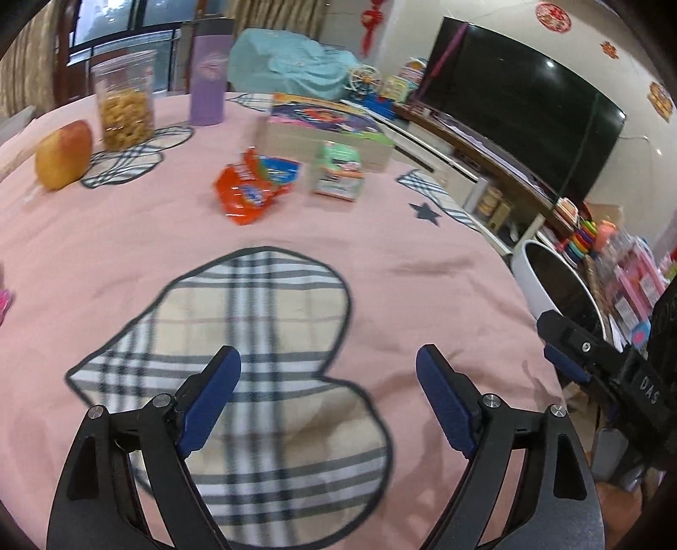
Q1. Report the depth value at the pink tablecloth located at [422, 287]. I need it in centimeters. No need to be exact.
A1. 21 cm

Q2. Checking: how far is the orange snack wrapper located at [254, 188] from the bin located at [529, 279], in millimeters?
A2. 309 mm

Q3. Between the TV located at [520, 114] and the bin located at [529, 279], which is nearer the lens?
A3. the bin

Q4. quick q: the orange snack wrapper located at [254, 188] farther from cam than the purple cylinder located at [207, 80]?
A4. no

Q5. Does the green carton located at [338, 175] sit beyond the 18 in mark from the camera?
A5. no

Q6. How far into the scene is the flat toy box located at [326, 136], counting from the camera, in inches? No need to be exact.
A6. 12 in

